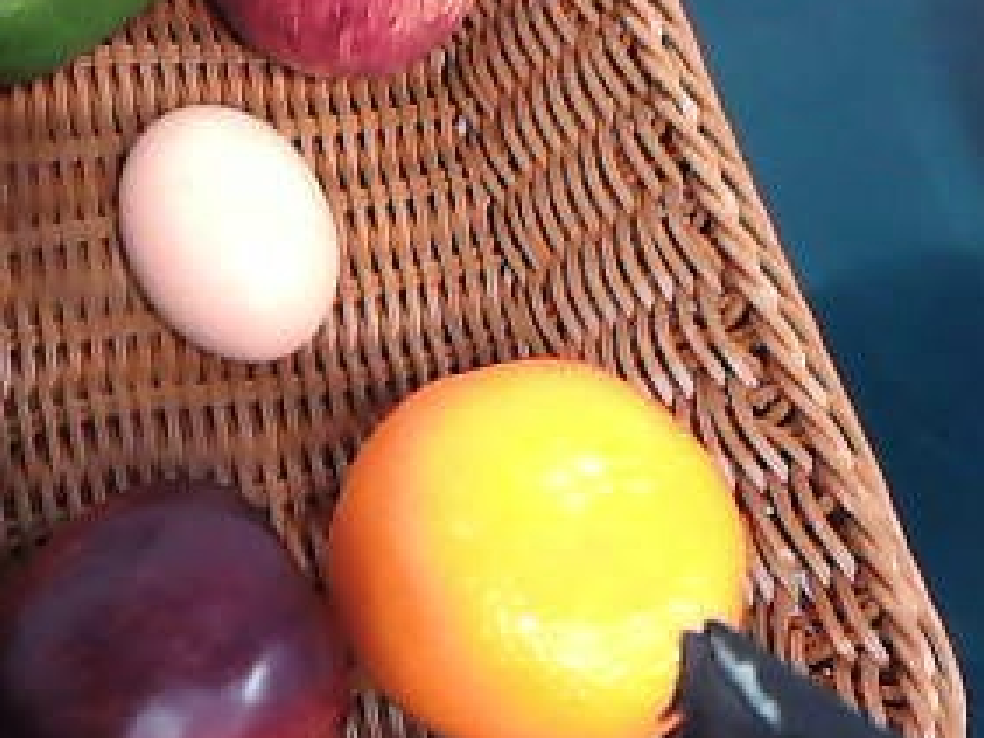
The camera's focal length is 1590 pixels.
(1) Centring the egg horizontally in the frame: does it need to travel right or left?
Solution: right
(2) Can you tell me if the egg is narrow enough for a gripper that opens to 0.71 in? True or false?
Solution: False
